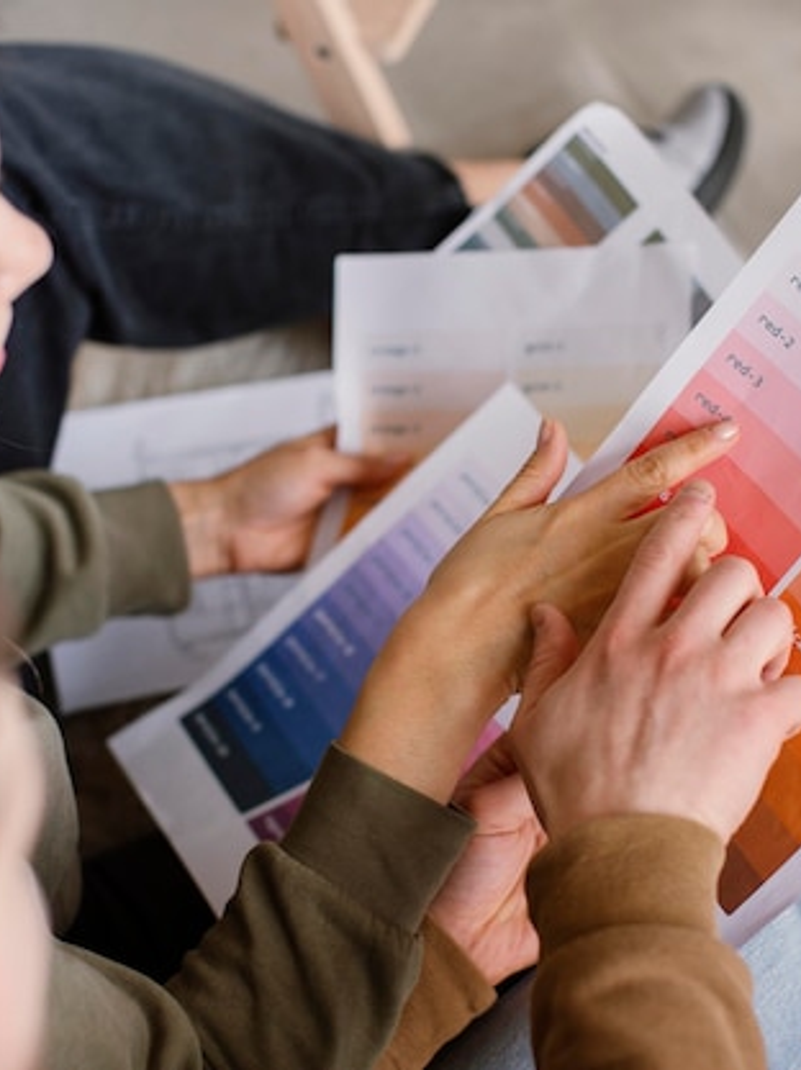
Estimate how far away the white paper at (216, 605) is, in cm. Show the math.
Opposite edges: (171, 395), (171, 693)
Physical span ~ 17.8 cm
Span in the image = 693 - 395 = 298 px
Focal length ~ 1460 px
Distance from the camera = focal length * physical span / span in the image = 1460 * 17.8 / 298 = 87.2 cm
